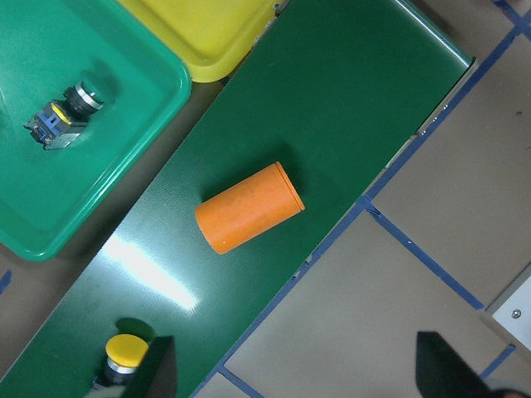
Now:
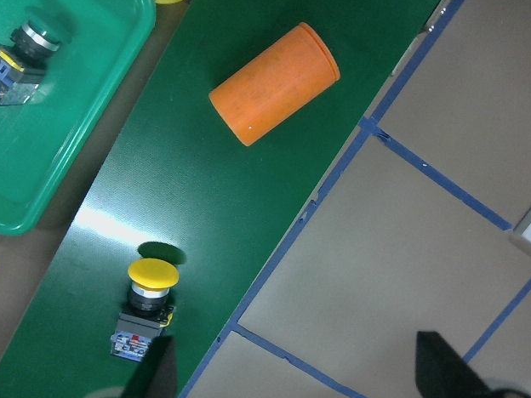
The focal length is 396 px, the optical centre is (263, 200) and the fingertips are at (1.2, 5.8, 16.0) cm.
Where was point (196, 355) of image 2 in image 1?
[183, 393]
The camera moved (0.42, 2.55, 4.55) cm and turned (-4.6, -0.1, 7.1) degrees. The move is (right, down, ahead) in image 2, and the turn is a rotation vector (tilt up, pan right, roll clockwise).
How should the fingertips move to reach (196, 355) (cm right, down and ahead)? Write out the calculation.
Same point in image 1: (183, 393)
Lens distortion: small
Without the rotation = (183, 393) rotated by (4.6, 0.1, -7.1) degrees = (208, 363)
Shift in x = 208 − 196 = 12 px
Pixels from centre = 208 − 263 = -55 px
Depth = (focal length × move right − pixels from centre × move ahead) / shift = (396 × 0.42 − (-55) × 4.55) / 12 = (166.32 − (-250.25)) / 12 = 416.57 / 12 = 34.7 cm
Right of the camera = (x − centre x) × depth / focal length = (196 − 263) × 34.7 / 396 = -5.9 cm
Down from the camera = (y − centre y) × depth / focal length = (355 − 200) × 34.7 / 396 = 13.6 cm
From the fingertips = (right, down, depth) − fingertips = (-5.9, 13.6, 34.7) − (1.2, 5.8, 16.0) = (-7.1, 7.8, 18.7) cm
Would closing now pinch that exact spot? no
